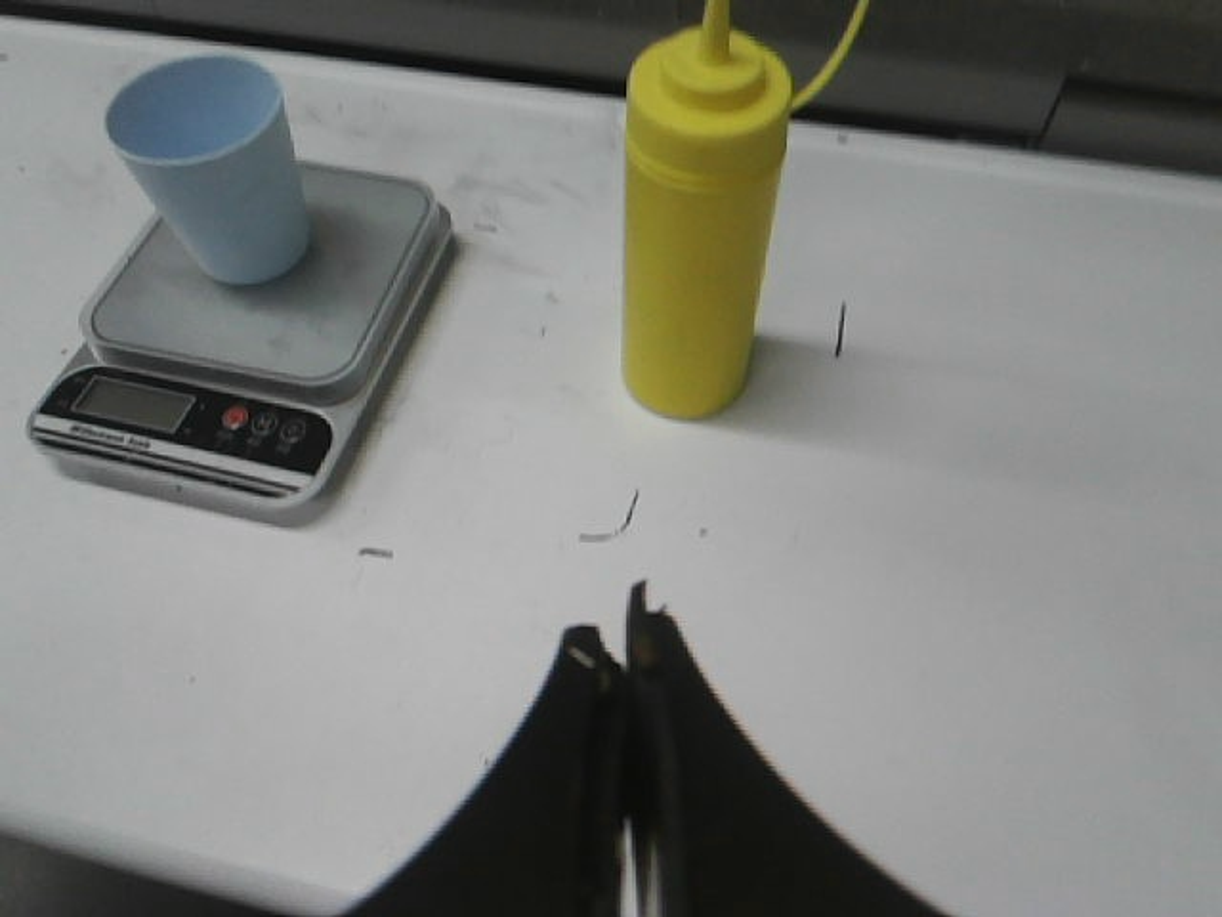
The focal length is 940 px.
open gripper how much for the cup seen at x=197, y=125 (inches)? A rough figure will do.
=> 3 inches
